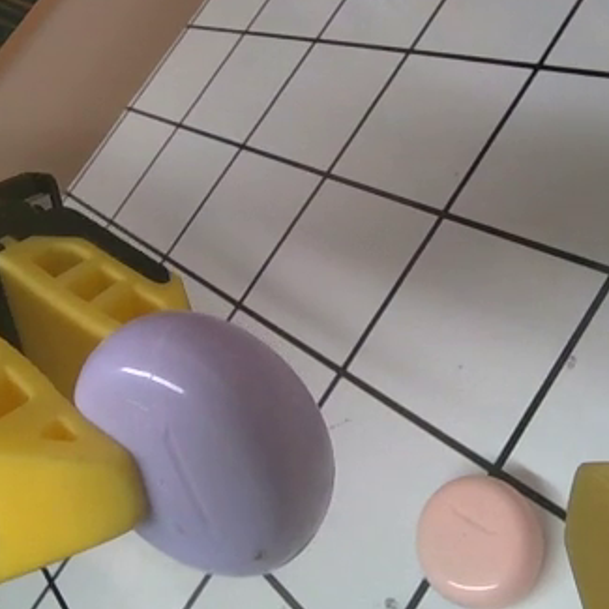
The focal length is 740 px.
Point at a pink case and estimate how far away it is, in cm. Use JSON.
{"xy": [484, 540], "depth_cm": 27.7}
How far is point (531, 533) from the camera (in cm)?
27.3
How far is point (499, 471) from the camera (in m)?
0.307
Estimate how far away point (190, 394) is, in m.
0.116
